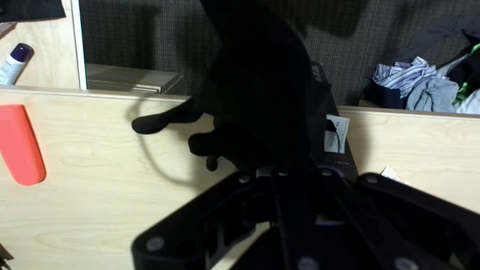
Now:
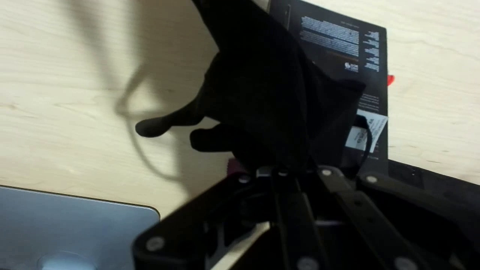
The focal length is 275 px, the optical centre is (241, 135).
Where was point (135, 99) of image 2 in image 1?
hidden
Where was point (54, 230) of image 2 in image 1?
out of view
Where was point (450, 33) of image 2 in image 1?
[469, 162]
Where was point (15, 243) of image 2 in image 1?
out of view
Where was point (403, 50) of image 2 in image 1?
[433, 177]
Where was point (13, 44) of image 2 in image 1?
[150, 211]
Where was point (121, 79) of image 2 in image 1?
hidden
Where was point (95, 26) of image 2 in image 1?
hidden
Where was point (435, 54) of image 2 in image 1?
[459, 176]
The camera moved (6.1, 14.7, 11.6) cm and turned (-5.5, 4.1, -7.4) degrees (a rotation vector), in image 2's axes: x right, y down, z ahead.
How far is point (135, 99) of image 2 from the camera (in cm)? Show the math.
In image 1: hidden, so can't triangulate
Depth ≈ 31.6 cm
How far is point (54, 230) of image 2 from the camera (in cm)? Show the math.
In image 1: out of view, so can't triangulate
Depth ≈ 39.0 cm
